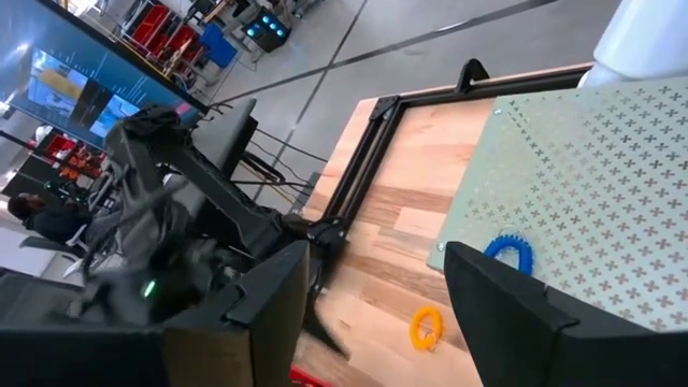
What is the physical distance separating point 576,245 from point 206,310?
0.30 metres

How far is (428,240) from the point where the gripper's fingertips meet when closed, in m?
0.46

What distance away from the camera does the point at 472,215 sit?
35.5 cm

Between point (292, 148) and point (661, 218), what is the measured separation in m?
2.86

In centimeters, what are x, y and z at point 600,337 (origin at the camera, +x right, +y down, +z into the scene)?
(3.6, 2.0, 4.9)

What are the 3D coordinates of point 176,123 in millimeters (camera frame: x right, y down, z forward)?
(-267, -115, 555)

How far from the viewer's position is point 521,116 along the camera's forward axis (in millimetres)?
374

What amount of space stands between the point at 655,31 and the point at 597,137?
0.10m

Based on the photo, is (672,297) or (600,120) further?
(600,120)

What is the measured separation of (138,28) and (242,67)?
149.6 centimetres

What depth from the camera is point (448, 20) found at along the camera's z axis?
2421 millimetres

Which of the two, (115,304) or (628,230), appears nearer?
(628,230)

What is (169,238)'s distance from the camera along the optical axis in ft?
1.15

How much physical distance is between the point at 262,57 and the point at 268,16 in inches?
28.23

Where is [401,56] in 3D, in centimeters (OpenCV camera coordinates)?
(42.7, -103.1, 258.8)

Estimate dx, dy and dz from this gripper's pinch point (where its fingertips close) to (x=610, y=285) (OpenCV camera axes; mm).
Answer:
(181, 47, 140)

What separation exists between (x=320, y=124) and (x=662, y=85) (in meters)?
2.70

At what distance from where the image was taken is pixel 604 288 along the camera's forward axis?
251mm

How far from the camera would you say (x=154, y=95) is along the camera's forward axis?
0.78 m

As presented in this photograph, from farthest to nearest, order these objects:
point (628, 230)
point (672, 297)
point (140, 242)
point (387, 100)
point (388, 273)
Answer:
point (387, 100) → point (388, 273) → point (140, 242) → point (628, 230) → point (672, 297)

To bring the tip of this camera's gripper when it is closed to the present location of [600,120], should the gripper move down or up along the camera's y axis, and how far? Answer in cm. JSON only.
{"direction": "up", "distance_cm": 8.6}

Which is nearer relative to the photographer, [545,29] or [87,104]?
[87,104]

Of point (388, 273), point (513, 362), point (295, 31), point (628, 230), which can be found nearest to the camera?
point (513, 362)

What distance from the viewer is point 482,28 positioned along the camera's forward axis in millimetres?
2134

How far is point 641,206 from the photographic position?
0.856 ft

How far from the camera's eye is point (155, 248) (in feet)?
1.13

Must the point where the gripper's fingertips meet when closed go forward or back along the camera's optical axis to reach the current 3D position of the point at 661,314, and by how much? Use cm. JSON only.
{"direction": "forward", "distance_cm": 11.5}
